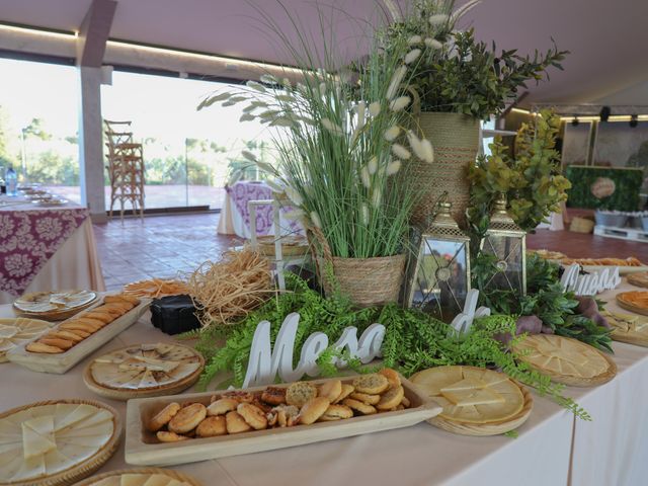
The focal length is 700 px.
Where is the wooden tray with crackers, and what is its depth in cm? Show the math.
Pixel: (268, 418)
Opposite edges: (126, 439), (435, 403)
Apparent span = √((435 − 126)² + (439 − 403)²) = 311 px
Real span ≈ 47.5 cm
Distance = focal length × real span / apparent span = 700 × 47.5 / 311 = 106.9 cm
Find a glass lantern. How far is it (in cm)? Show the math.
Pixel: (440, 268)
Opposite edges: (436, 317), (448, 203)
Apparent span = √((448 − 436)² + (317 − 203)²) = 115 px
Real span ≈ 24.3 cm
Distance = focal length × real span / apparent span = 700 × 24.3 / 115 = 147.9 cm
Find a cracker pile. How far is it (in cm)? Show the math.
Pixel: (279, 407)
Opposite edges: (148, 427), (403, 389)
Apparent span = √((403 − 148)² + (427 − 389)²) = 258 px
Real span ≈ 39.9 cm
Distance = focal length × real span / apparent span = 700 × 39.9 / 258 = 108.3 cm
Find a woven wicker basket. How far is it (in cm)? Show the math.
Pixel: (444, 164)
Opposite edges: (424, 229), (450, 113)
Apparent span = √((450 − 424)² + (229 − 113)²) = 119 px
Real span ≈ 26.5 cm
Distance = focal length × real span / apparent span = 700 × 26.5 / 119 = 155.9 cm
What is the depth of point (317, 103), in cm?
131.4
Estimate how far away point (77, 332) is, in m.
1.39
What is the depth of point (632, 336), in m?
1.55
